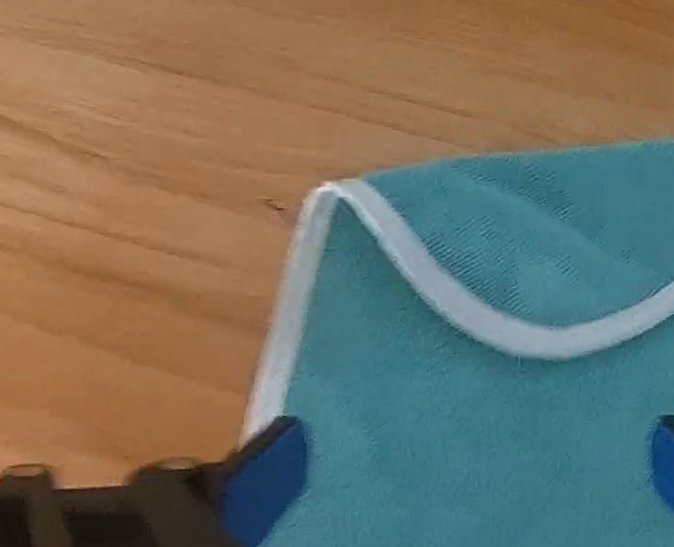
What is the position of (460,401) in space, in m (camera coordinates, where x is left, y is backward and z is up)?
(-0.032, -0.176, -0.034)

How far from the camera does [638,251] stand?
0.611 ft

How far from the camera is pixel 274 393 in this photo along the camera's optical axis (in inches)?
7.01

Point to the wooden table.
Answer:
[109,180]

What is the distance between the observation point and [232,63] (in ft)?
0.693

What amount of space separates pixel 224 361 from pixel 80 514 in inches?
3.76

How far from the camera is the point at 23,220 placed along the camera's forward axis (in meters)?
0.199

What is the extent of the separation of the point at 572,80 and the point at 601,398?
0.331ft

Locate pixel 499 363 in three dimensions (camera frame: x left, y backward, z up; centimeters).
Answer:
(-4.3, -17.9, -2.4)

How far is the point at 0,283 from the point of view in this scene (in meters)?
0.194

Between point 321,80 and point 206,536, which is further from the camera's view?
point 321,80

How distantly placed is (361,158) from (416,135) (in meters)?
0.018

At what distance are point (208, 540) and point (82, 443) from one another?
11.4 cm

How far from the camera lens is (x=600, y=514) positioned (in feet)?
0.540

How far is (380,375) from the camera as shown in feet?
0.590

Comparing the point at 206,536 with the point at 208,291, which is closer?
the point at 206,536

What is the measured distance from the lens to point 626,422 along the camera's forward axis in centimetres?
17.2

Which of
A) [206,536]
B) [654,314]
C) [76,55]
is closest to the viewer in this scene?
[206,536]
